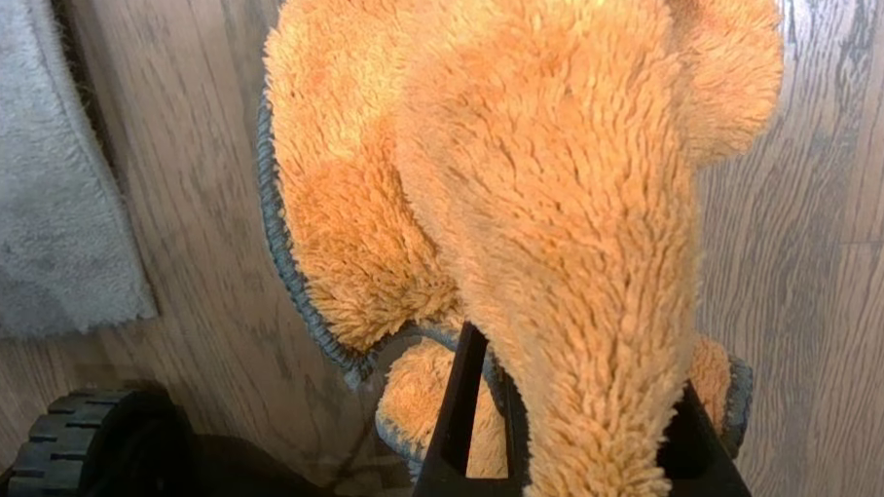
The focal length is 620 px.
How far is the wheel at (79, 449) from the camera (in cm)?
45.4
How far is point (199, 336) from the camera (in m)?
0.511
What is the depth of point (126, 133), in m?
0.444
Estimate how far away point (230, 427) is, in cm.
54.8
